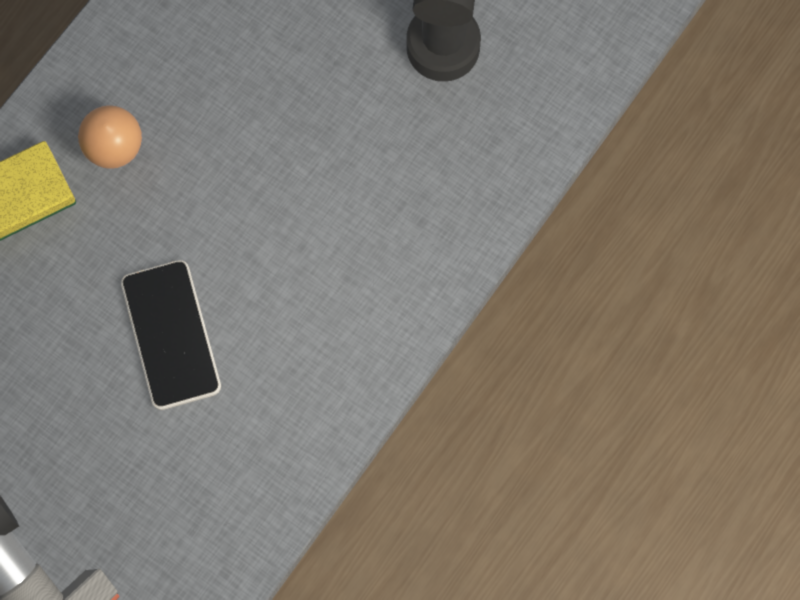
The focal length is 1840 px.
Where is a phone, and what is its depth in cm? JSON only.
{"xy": [170, 335], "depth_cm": 192.2}
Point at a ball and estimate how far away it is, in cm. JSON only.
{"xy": [109, 137], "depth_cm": 192.5}
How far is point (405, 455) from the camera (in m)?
2.756
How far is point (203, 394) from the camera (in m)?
1.904
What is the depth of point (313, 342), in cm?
192.8
